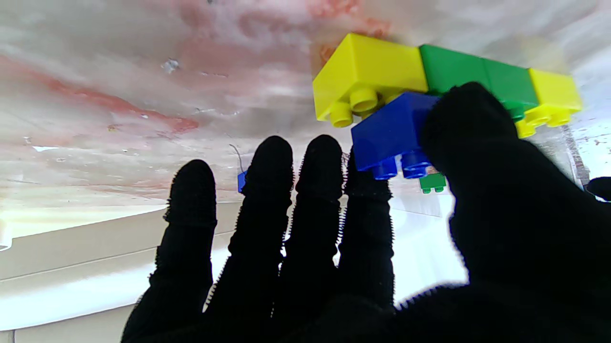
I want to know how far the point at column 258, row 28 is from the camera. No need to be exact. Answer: I'd estimate 3 in.
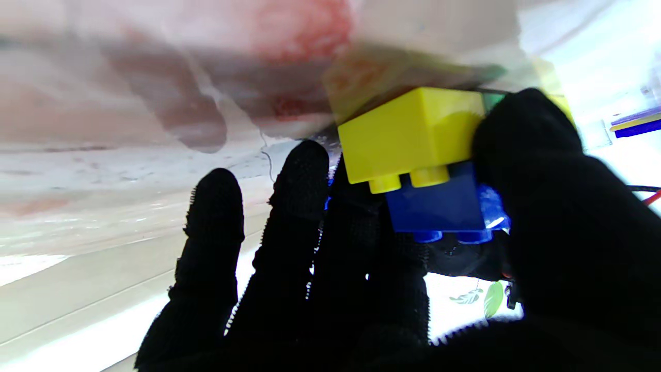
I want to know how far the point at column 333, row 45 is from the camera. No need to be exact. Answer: I'd estimate 2 in.
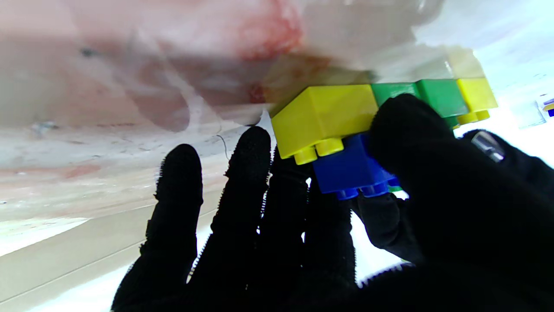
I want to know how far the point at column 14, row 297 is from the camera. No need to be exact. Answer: I'd estimate 12 in.
